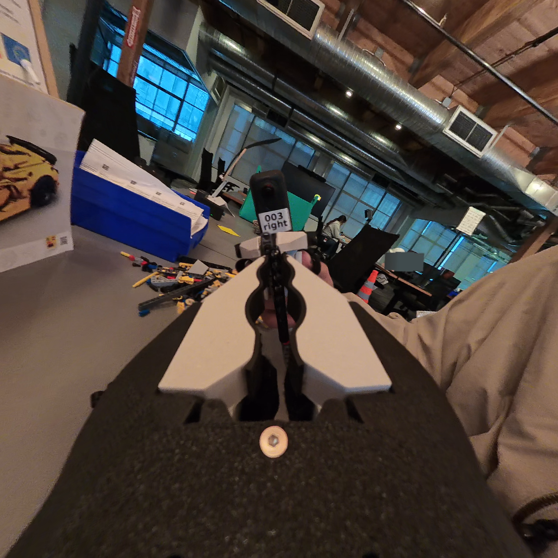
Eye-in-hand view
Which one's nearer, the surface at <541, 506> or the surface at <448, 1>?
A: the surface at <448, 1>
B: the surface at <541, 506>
B
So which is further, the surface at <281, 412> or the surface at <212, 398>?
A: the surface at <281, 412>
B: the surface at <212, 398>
A
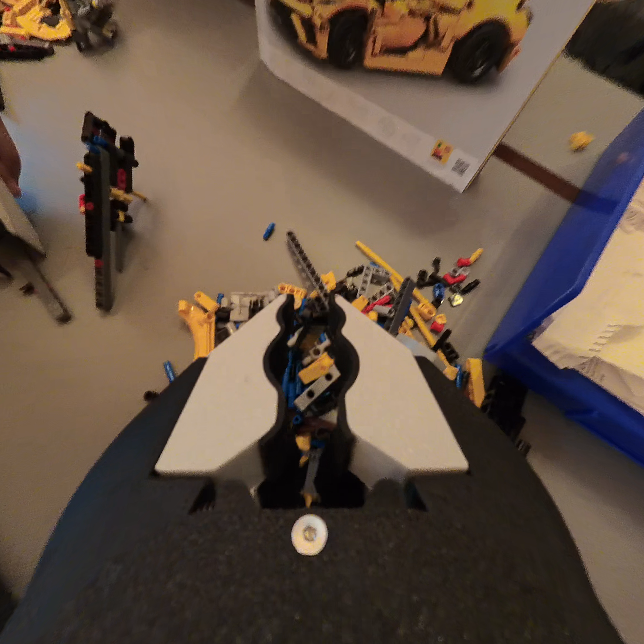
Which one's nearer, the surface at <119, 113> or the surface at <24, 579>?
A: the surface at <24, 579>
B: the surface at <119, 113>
A
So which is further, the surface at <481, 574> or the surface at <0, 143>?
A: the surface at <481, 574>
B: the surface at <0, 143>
B
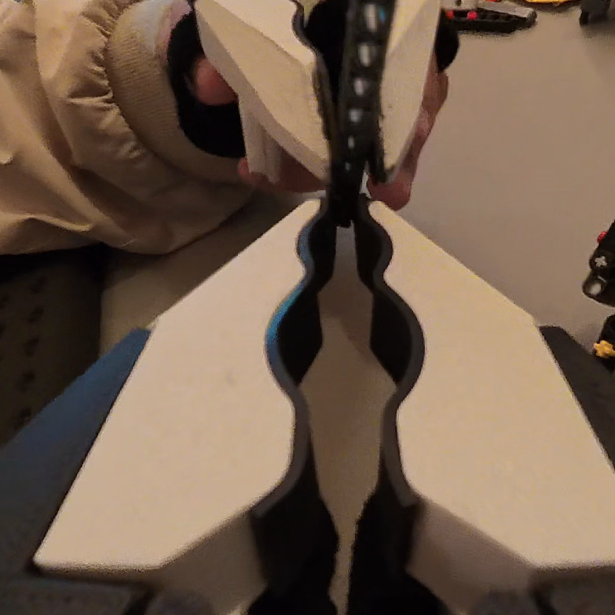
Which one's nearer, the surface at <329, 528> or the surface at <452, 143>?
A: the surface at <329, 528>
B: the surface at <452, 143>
A
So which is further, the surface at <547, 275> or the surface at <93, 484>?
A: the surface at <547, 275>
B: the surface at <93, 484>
A
